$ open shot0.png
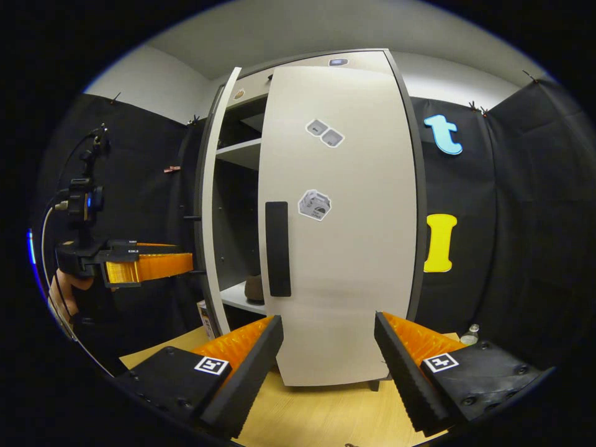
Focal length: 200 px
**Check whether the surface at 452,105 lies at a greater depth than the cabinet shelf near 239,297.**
Yep.

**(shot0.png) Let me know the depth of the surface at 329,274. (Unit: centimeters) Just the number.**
31.1

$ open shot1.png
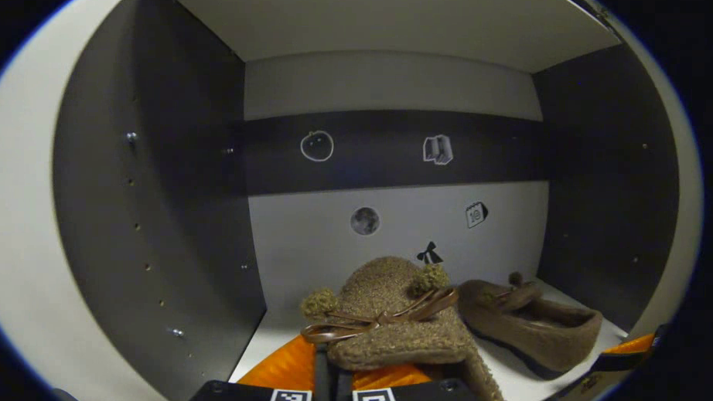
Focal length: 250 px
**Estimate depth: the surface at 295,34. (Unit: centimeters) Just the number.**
23.6

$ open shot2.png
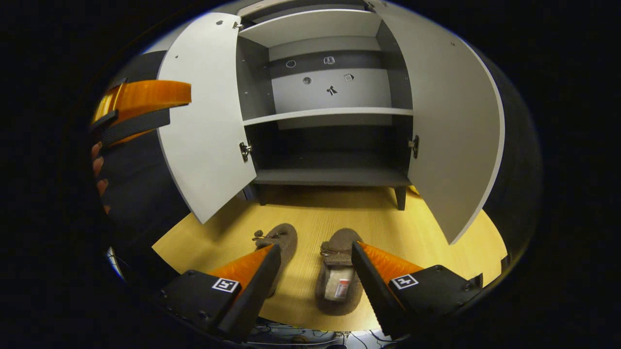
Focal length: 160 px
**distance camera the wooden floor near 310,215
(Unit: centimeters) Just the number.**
45.9

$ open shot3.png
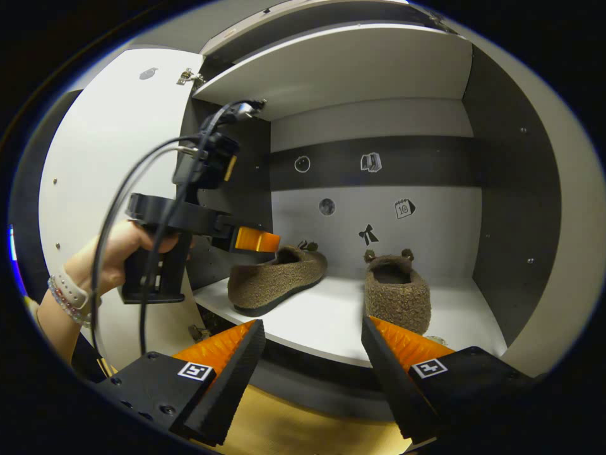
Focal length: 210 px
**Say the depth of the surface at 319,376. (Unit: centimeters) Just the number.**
29.5

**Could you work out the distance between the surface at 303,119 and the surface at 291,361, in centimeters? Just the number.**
65.1

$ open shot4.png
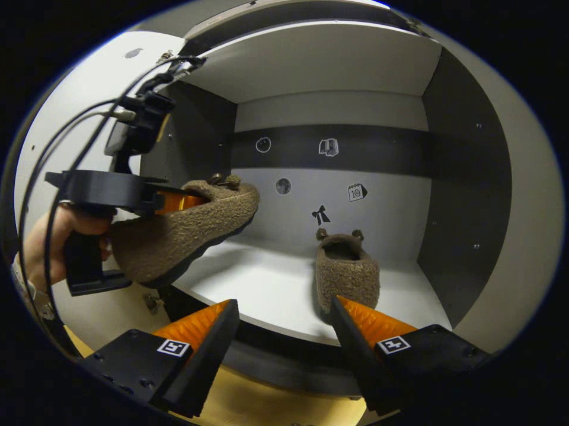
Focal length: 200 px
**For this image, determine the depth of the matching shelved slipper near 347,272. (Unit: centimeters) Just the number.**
16.1

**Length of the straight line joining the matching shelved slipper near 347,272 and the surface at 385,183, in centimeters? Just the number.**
27.9

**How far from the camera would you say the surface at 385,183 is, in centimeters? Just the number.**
35.2

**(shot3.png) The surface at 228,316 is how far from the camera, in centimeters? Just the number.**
26.0

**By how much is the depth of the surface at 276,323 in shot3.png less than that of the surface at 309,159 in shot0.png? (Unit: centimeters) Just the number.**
6.7

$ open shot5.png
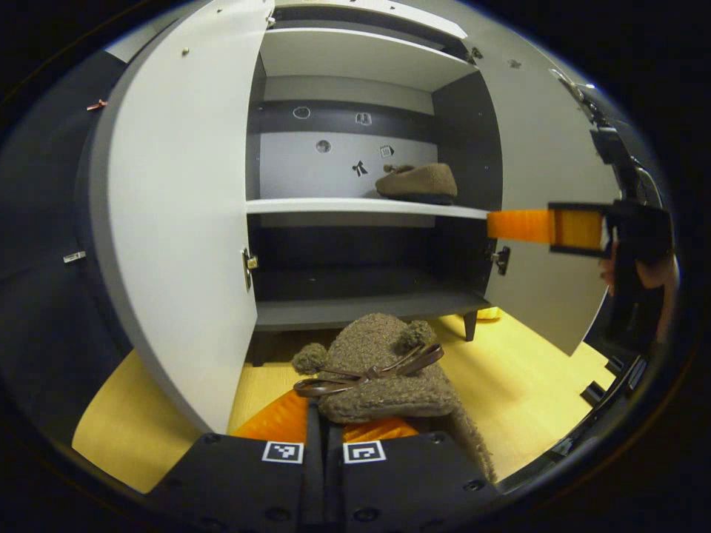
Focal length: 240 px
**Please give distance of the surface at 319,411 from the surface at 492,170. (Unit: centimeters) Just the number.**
53.5

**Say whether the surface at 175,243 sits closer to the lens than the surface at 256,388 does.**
Yep.

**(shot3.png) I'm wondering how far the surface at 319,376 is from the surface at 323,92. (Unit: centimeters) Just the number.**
66.9

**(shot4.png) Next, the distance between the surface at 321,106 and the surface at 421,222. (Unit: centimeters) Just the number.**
37.3

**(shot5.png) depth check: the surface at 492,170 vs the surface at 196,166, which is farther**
surface at 492,170

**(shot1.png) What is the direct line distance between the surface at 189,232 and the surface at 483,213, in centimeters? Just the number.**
36.2

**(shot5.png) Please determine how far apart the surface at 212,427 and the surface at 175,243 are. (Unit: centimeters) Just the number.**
16.4

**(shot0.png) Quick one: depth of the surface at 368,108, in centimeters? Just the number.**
28.0

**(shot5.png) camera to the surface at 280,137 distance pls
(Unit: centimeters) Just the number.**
49.3

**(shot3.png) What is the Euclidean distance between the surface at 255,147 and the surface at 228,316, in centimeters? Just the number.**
43.3

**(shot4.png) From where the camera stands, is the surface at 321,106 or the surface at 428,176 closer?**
surface at 428,176

